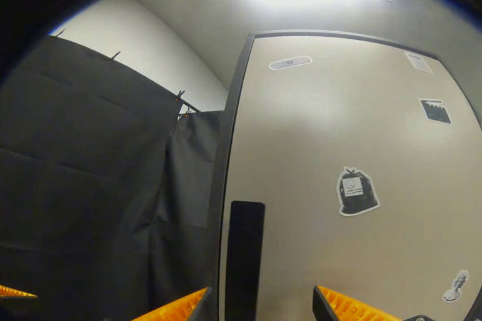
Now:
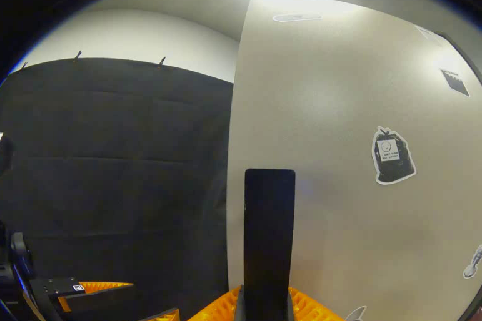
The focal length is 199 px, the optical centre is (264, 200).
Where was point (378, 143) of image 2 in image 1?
[343, 181]
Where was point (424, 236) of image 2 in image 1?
[381, 258]
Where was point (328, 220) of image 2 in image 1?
[293, 250]
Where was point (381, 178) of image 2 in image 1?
[344, 210]
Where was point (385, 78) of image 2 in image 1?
[358, 119]
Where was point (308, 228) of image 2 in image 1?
[271, 258]
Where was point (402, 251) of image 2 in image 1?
[362, 273]
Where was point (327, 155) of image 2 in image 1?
[295, 187]
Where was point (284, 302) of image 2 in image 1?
moved
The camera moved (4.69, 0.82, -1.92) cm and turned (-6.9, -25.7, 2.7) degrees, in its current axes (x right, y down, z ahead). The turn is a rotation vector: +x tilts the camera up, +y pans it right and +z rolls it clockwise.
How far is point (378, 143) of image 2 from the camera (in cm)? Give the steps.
Match in image 1: (343, 181)
Lens distortion: too large to triangulate
Estimated depth ≈ 14.2 cm
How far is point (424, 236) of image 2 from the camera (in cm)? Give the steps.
Match in image 1: (381, 258)
Lens distortion: too large to triangulate
Estimated depth ≈ 12.2 cm
